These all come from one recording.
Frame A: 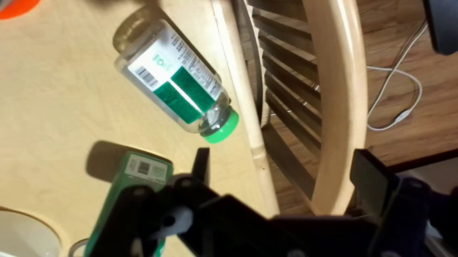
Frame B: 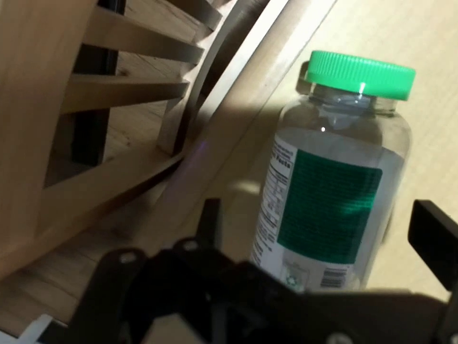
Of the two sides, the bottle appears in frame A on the left.
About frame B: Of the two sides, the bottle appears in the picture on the right.
